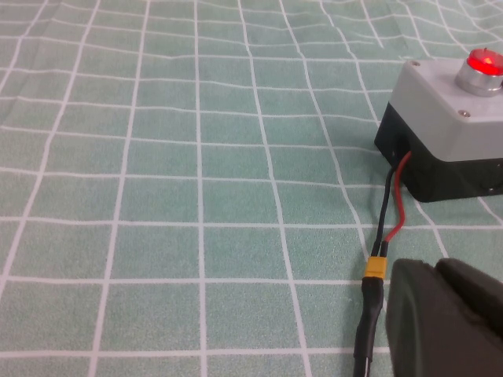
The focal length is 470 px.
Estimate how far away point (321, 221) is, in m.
0.290
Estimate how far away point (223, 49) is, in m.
0.435
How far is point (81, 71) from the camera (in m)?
0.381
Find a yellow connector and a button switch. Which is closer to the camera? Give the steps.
Yellow connector: pixel (376, 269), depth ~ 25.8 cm
Button switch: pixel (484, 61), depth ~ 28.8 cm
Comparison: 25.8 < 28.8
Answer: yellow connector
